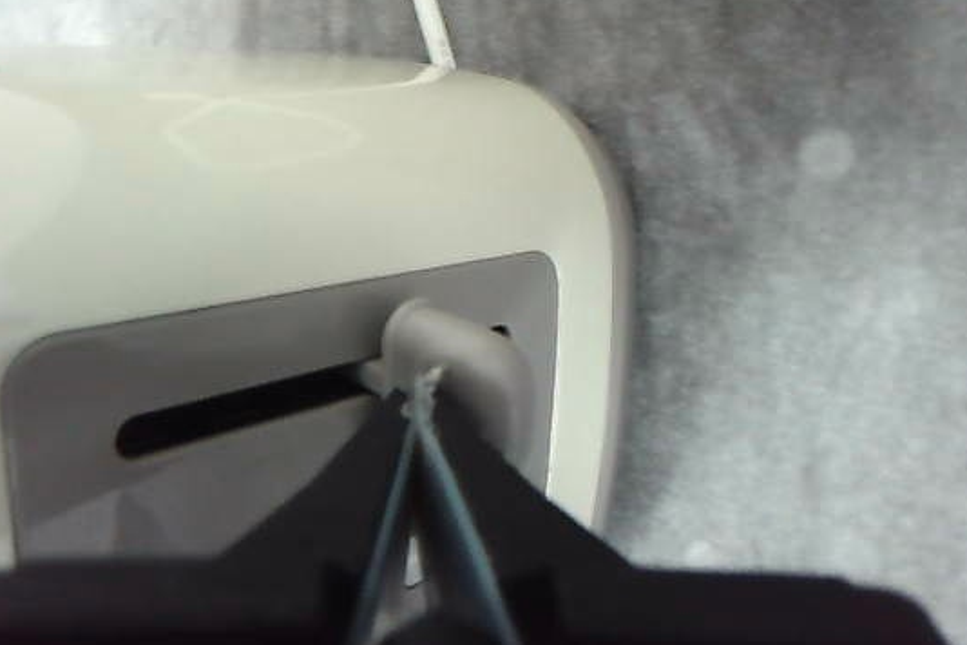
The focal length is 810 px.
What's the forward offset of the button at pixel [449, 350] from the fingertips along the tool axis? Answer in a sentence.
Ignoring sideways offset, the button at pixel [449, 350] is ahead of the fingertips along the gripper's pointing direction by 1.6 centimetres.
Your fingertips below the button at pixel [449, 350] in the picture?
Yes.
